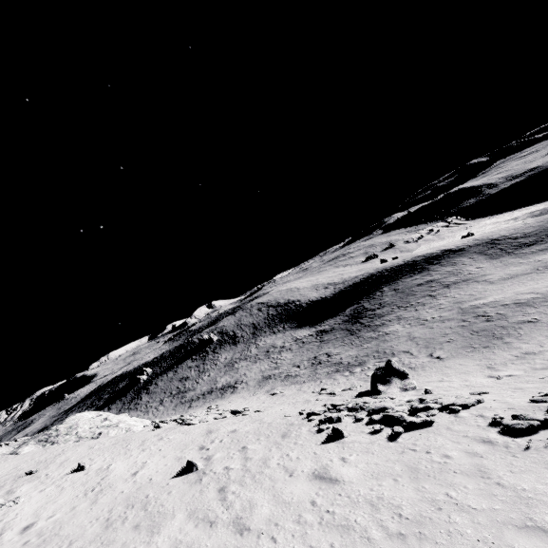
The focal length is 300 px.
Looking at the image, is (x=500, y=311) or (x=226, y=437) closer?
(x=226, y=437)

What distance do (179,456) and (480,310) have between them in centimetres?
3373

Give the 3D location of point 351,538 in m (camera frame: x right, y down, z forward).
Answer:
(1.93, 6.56, 7.74)

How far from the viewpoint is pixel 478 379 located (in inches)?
826

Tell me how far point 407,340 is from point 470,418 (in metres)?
24.5

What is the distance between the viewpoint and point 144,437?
73.1ft

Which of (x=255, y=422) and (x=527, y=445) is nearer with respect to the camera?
(x=527, y=445)

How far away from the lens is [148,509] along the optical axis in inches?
443

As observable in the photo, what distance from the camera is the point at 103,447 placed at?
20.8m

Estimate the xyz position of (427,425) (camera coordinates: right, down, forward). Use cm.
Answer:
(651, 644, 1311)

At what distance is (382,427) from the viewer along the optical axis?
1366 centimetres

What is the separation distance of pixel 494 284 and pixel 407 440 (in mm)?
40038

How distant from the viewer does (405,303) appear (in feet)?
174

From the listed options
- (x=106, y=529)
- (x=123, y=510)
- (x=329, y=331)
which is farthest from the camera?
(x=329, y=331)

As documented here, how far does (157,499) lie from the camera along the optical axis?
466 inches

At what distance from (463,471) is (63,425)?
31.2m

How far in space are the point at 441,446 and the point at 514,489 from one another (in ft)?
10.4

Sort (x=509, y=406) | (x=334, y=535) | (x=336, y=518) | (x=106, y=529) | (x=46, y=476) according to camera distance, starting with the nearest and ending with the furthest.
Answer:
1. (x=334, y=535)
2. (x=336, y=518)
3. (x=106, y=529)
4. (x=509, y=406)
5. (x=46, y=476)

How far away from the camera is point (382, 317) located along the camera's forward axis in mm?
52197

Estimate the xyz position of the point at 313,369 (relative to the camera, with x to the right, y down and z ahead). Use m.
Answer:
(5.92, 14.31, 45.66)

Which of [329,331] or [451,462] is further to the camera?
[329,331]

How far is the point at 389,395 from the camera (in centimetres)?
2104

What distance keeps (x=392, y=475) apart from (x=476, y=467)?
2411 millimetres
